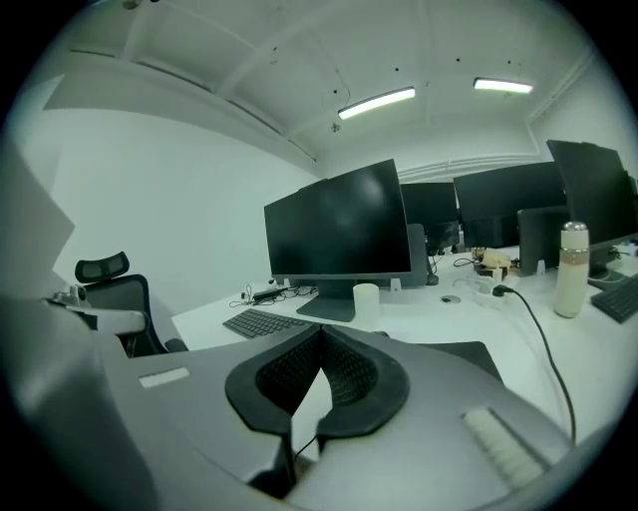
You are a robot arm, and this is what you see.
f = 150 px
<question>Pixel (298, 126): less than 200 cm from camera? True or false?</question>
<answer>false</answer>
<question>Pixel (452, 305): less than 71 cm from camera? True or false?</question>
<answer>true</answer>
<question>Pixel (379, 129): less than 400 cm from camera? True or false?</question>
<answer>true</answer>
